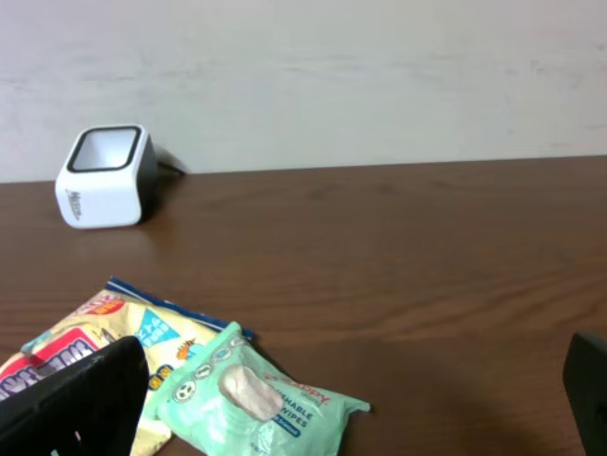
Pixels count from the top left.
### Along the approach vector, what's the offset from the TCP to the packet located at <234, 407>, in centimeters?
9.4cm

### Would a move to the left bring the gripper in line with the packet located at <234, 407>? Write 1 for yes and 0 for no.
1

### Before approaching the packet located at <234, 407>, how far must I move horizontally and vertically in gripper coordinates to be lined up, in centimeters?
left 6.6cm / down 11.6cm

